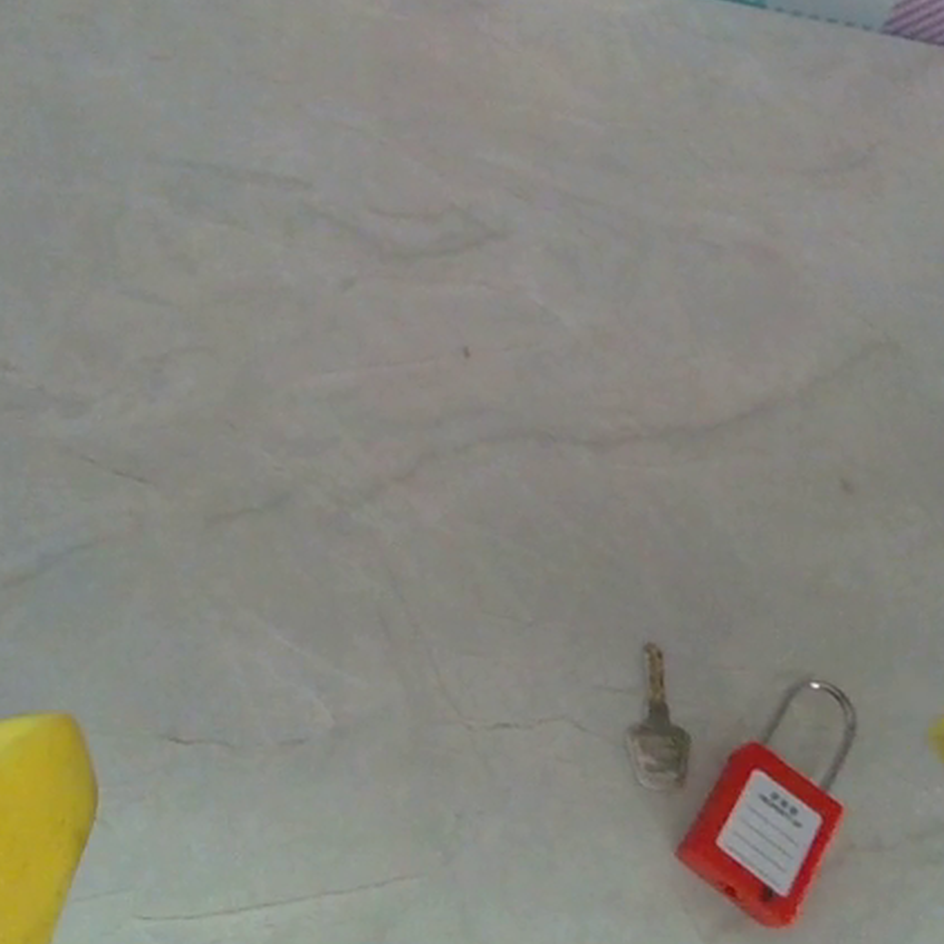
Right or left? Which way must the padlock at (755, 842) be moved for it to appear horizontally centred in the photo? left
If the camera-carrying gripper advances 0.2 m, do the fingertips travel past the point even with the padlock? Yes.
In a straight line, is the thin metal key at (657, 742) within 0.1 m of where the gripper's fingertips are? No.
